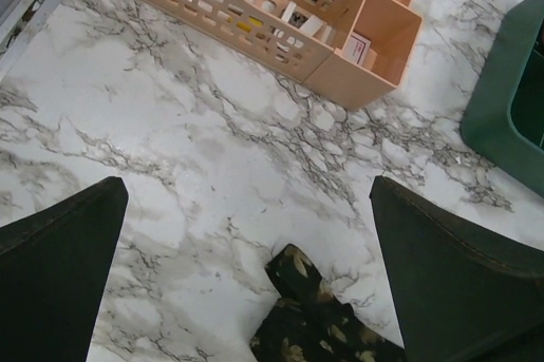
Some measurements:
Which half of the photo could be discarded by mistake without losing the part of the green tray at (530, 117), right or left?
Left
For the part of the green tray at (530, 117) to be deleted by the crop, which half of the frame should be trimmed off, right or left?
Right
